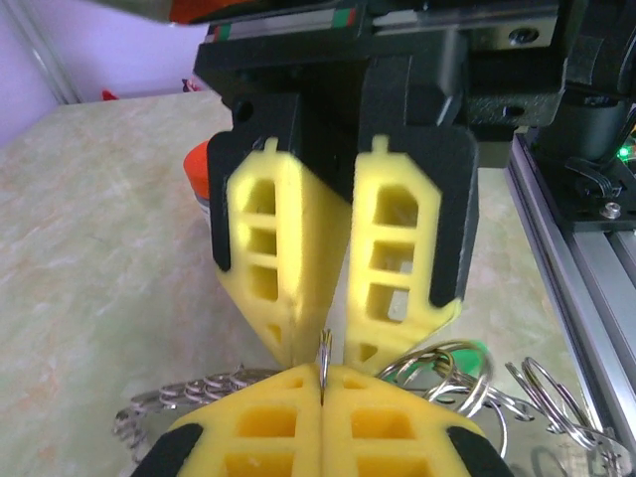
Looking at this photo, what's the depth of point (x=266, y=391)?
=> 76 millimeters.
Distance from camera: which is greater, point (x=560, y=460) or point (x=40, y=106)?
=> Point (x=40, y=106).
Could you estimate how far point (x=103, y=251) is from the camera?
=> 373 millimeters.
